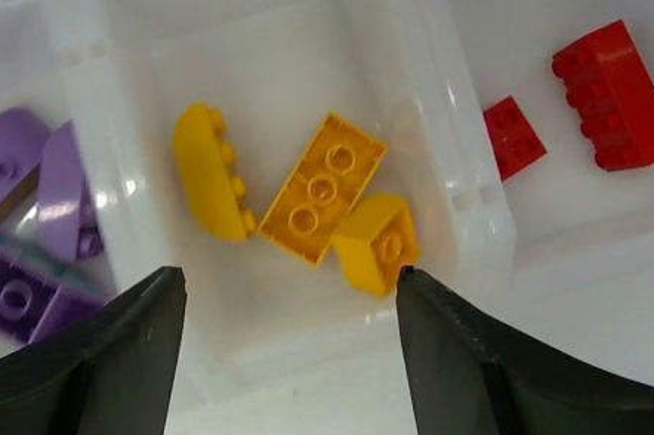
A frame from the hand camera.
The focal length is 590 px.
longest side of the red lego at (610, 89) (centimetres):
6.1
